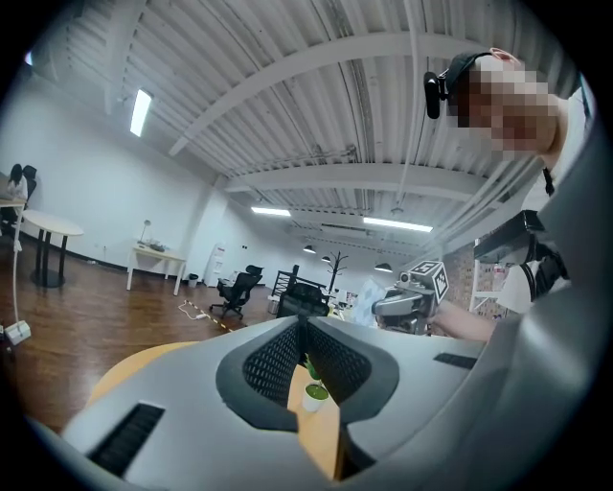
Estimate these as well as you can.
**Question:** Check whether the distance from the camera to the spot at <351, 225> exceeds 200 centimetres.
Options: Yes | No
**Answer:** Yes

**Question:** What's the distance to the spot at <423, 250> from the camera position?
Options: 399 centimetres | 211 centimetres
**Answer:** 399 centimetres

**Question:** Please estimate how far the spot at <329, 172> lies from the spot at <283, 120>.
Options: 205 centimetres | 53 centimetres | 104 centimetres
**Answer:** 104 centimetres

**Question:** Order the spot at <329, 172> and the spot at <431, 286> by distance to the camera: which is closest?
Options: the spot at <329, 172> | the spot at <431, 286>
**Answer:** the spot at <431, 286>

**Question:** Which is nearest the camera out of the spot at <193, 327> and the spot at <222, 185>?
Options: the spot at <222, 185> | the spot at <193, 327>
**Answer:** the spot at <193, 327>

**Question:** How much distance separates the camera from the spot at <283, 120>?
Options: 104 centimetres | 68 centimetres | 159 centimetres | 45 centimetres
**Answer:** 159 centimetres

